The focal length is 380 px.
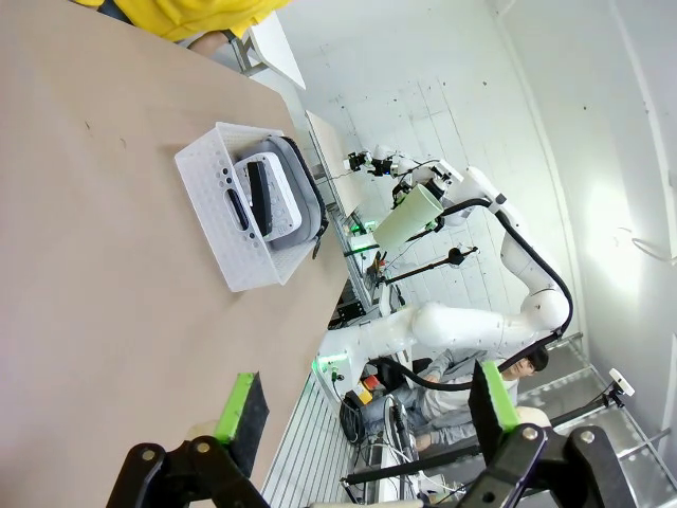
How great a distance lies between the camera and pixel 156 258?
359mm

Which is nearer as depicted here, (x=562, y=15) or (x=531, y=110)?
(x=562, y=15)

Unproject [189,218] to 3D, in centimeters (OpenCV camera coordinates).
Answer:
(-18.1, -5.0, 44.2)

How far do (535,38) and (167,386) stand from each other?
10.659ft

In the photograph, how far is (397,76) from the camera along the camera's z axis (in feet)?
10.55

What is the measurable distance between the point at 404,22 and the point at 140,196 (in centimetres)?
347.8

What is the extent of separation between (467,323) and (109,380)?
0.87 m

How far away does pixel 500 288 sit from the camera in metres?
3.67

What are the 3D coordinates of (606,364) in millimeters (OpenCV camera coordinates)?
(2790, 1092, 3213)

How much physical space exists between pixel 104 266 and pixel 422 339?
845 millimetres

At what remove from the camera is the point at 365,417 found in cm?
119.1

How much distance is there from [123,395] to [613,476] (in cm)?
31.5

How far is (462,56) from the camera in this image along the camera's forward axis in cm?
303.0

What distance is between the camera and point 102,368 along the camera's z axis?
0.25 m

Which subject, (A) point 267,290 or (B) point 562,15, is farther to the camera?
(B) point 562,15

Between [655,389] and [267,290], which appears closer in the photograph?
[267,290]

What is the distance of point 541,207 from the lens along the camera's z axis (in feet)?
10.87

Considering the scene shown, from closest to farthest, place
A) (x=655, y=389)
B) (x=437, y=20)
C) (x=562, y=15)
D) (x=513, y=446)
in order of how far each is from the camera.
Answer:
(x=513, y=446)
(x=562, y=15)
(x=655, y=389)
(x=437, y=20)

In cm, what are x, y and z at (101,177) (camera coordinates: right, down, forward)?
(-22.4, -7.8, 30.9)

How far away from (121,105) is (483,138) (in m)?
3.42

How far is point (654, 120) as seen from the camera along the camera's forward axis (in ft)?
4.73

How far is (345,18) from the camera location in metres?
3.07

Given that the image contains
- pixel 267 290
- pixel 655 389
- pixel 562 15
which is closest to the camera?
pixel 267 290
